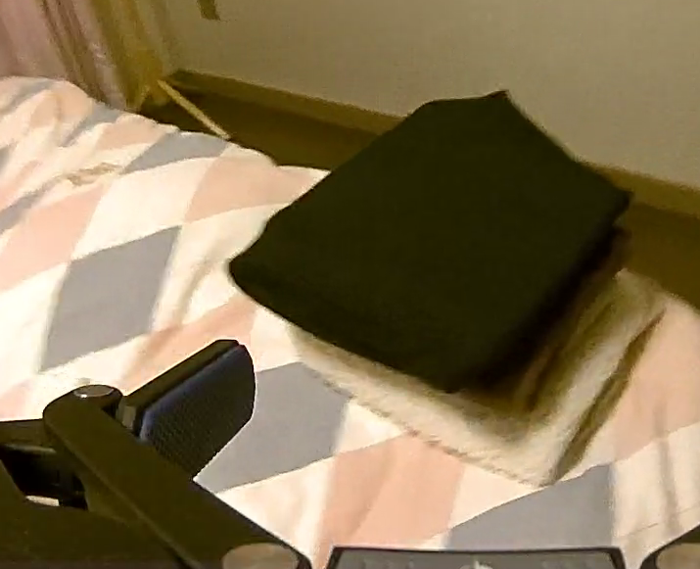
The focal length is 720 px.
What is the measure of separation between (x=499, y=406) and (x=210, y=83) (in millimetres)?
2209

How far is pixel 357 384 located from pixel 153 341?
25.9cm

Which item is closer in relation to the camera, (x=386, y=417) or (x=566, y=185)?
(x=566, y=185)

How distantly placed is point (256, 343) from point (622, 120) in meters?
1.164

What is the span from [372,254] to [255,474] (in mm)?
218

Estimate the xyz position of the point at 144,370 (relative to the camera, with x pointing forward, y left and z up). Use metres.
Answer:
(0.739, 0.214, -0.092)

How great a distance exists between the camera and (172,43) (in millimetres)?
2497

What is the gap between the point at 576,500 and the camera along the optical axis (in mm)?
504

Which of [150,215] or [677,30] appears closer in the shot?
[150,215]

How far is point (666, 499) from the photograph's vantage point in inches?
19.73

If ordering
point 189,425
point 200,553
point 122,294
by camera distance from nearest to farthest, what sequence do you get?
point 200,553, point 189,425, point 122,294

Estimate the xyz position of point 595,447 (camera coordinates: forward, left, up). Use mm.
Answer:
(538, -185, -130)

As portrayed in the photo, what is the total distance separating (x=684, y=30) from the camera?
4.269ft

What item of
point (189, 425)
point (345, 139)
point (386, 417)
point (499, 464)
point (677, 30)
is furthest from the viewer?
point (345, 139)

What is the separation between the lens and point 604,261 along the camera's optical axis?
55.2 centimetres

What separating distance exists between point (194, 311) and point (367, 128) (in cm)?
142.5

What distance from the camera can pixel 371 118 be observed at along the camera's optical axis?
206.7 centimetres

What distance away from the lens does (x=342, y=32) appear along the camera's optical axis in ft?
6.360

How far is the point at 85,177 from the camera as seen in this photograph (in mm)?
940

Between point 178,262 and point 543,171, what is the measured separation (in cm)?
43.2

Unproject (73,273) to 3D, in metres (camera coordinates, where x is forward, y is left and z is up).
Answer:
(0.807, 0.320, 0.004)

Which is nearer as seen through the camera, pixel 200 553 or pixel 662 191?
pixel 200 553

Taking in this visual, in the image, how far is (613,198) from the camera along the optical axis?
53.9 cm
